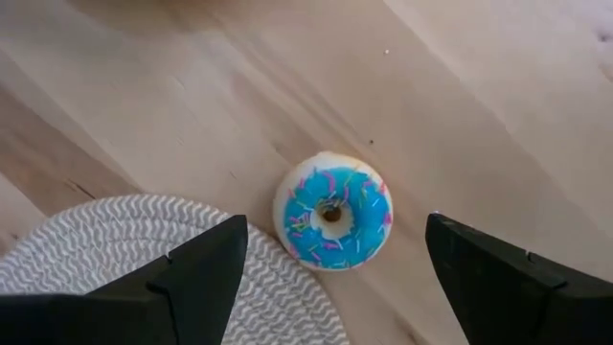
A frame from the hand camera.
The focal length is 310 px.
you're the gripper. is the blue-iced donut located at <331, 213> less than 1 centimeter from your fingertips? No
